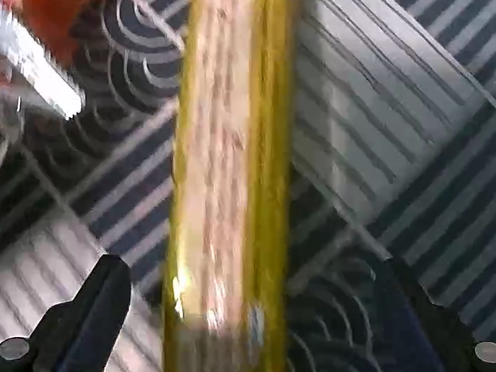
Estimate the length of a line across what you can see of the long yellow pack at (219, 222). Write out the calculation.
Real size ≈ 3.2 cm
Endpoints: (170, 221), (287, 224)
Size in pixels = √((287 - 170)² + (224 - 221)²) = 117 px
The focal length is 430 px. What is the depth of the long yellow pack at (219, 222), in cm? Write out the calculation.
Depth = focal length × real size / size in pixels = 430 × 3.2 / 117 = 11.8 cm
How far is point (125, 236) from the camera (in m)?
0.146
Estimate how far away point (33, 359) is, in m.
0.069
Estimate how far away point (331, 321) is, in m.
0.138
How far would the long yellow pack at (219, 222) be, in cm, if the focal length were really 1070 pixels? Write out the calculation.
Depth = focal length × real size / size in pixels = 1070 × 3.2 / 117 = 29.3 cm
